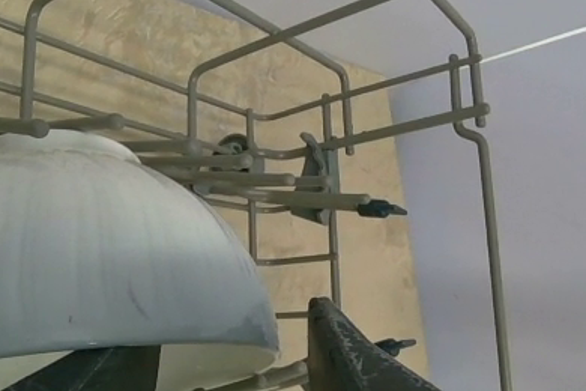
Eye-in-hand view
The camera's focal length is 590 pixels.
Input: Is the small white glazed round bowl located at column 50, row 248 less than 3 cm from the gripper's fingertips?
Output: no
